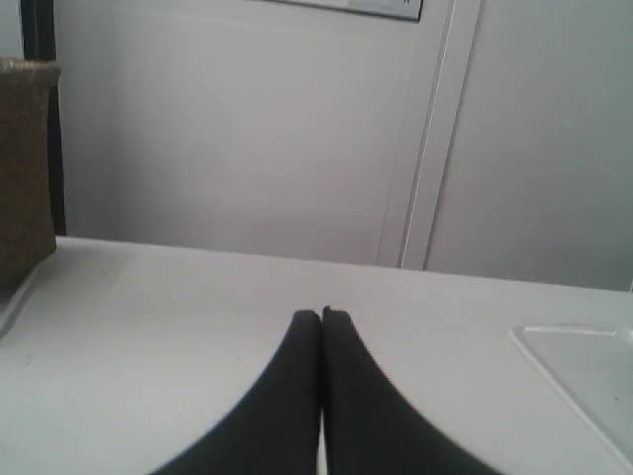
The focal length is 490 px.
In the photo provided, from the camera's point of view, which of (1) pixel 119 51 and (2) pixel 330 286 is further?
(1) pixel 119 51

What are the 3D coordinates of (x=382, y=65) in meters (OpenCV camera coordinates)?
(0.142, -0.317, 1.031)

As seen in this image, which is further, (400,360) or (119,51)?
(119,51)

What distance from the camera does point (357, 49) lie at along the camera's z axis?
1.021 m

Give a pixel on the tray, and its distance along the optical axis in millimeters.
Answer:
(584,366), 571 millimeters

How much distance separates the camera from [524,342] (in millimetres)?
601

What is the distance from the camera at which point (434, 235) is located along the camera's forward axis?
1.151 m

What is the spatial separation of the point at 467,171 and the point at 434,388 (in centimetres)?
69.8

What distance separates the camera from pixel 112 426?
402mm

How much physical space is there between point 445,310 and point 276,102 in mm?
598

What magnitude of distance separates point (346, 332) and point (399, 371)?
0.447m

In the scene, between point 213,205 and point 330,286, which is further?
point 213,205

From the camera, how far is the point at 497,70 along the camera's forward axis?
102.9cm

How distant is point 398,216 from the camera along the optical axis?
3.723ft

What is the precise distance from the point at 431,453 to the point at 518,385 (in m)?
0.525

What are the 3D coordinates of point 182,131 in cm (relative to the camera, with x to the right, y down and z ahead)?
(-29.1, -18.6, 106.9)

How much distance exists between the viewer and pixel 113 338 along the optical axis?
0.514 meters

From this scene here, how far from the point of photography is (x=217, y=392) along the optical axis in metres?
0.455
